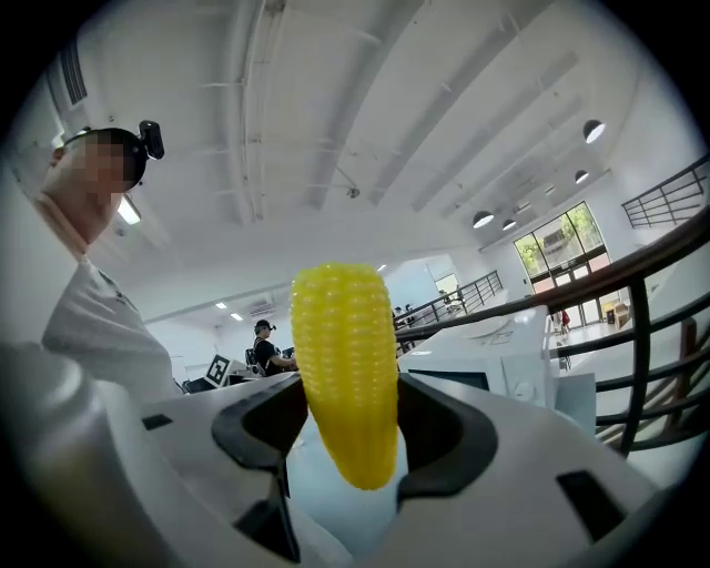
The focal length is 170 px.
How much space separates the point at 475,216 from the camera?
3.07 meters

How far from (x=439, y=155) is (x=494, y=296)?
5079mm

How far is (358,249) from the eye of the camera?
11.164 feet

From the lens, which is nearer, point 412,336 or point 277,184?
point 412,336

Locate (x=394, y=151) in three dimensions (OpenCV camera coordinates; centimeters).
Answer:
(75.0, -259.1, 260.2)

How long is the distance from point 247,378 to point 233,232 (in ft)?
10.39

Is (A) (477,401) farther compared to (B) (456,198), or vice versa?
(B) (456,198)

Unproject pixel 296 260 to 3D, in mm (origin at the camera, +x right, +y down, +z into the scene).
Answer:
(-1020, -506, 2852)

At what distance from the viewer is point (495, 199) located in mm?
4163

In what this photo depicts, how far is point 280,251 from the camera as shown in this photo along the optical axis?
2770 millimetres

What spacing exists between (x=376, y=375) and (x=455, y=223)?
6.62m

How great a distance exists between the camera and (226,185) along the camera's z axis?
6.108ft

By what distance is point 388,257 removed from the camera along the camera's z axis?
12.042 ft

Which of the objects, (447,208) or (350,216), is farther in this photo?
(447,208)

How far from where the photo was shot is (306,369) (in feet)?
0.29

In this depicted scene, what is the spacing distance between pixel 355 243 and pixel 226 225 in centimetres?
247.9

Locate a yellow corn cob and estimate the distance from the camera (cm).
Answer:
(344,377), 8.3 cm

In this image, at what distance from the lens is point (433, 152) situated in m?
2.71
